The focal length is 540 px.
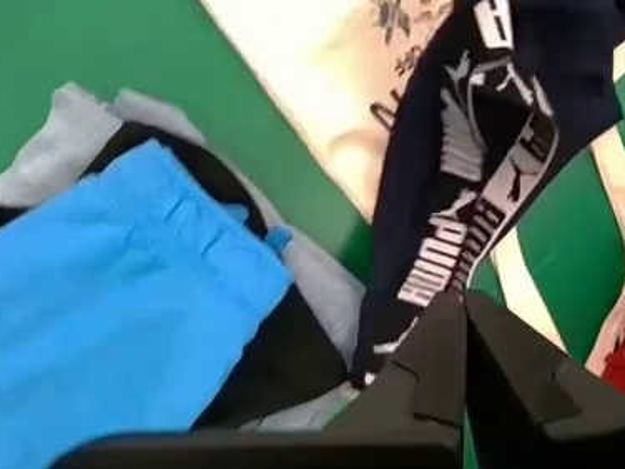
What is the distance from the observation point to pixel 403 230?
340 mm

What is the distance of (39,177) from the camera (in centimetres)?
30.3

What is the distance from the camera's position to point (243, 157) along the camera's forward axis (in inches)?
14.99

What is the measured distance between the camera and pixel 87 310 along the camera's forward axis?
0.918 feet

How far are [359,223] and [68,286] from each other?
0.19 m

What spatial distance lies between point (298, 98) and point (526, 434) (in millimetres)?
343

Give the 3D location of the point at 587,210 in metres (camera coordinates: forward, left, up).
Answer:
(0.431, -0.233, 0.021)

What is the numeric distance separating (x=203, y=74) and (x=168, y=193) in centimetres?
12.3

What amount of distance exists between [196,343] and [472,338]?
0.22m

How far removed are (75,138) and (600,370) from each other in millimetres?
420

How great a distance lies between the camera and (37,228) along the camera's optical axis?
0.27 m

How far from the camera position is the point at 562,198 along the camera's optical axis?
0.43 metres

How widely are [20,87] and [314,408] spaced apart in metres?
0.27

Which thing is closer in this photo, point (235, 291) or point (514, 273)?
point (235, 291)

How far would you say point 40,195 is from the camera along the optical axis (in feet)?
0.99

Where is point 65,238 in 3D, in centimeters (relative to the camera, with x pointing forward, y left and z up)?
(27.6, 11.5, -0.2)

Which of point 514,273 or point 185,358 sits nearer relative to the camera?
point 185,358

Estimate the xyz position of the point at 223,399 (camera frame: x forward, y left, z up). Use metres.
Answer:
(0.316, 0.049, -0.093)

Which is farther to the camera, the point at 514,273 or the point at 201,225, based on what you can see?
the point at 514,273

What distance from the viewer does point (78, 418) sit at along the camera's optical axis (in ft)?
0.93

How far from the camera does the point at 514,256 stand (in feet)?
1.37
